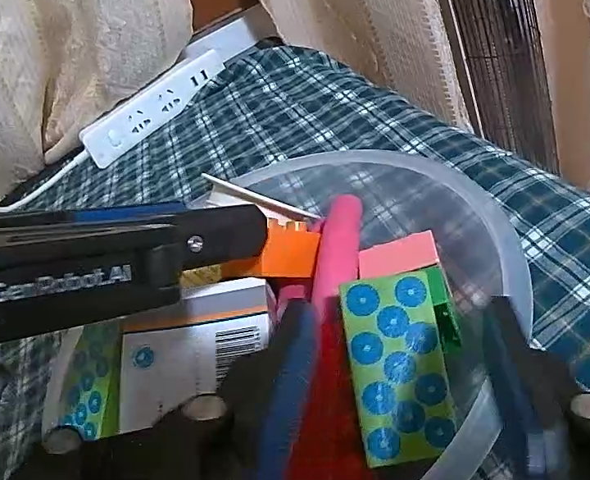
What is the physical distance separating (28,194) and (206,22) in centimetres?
31.9

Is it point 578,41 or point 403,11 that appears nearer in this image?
point 403,11

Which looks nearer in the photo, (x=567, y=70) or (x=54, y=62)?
(x=54, y=62)

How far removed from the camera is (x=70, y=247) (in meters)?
0.100

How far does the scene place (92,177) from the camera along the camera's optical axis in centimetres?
52.6

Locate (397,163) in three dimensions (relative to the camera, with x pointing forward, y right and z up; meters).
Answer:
(0.239, 0.050, 0.037)

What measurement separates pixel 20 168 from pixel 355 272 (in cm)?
54.9

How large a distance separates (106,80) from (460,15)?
41.3 cm

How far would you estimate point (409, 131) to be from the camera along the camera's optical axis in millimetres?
313

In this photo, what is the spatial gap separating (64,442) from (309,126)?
1.094 feet

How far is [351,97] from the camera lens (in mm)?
389

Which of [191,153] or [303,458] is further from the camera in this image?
[191,153]

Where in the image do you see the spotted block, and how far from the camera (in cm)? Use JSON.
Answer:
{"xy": [396, 366], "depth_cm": 14.9}

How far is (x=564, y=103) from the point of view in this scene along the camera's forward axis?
31.26 inches

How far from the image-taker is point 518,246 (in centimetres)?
16.8

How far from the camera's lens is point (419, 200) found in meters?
0.231

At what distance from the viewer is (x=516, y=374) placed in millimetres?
85

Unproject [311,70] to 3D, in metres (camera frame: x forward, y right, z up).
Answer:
(0.475, 0.013, 0.163)
